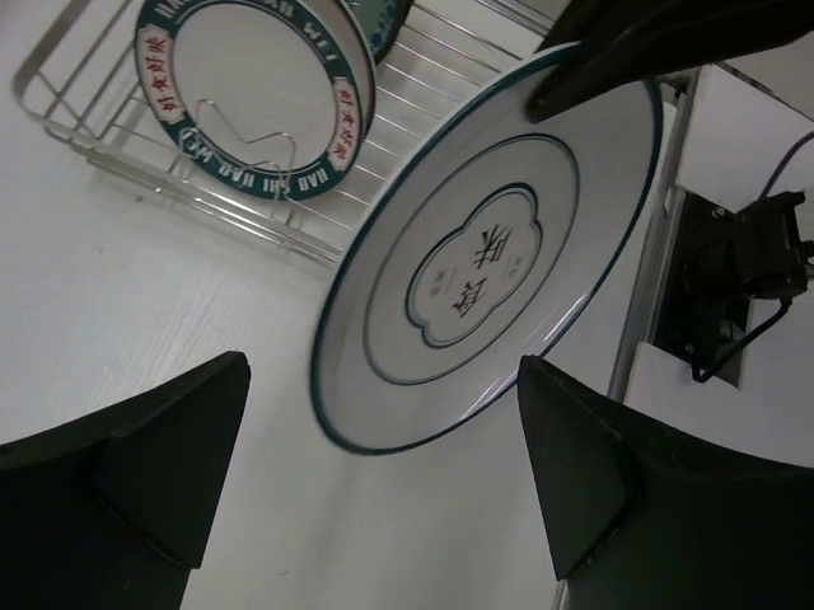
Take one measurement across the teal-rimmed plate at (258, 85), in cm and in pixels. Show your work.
True size ≈ 18.3 cm
Opposite edges: (146, 100), (374, 100)
Size in the image = 374 - 146 = 228 px
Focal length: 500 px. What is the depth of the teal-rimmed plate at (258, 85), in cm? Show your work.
Depth = focal length * true size / size in the image = 500 * 18.3 / 228 = 40.1 cm
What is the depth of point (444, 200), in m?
0.159
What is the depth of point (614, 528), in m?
0.081
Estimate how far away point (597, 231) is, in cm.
23.2
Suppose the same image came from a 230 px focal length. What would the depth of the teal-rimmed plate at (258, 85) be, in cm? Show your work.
Depth = focal length * true size / size in the image = 230 * 18.3 / 228 = 18.5 cm
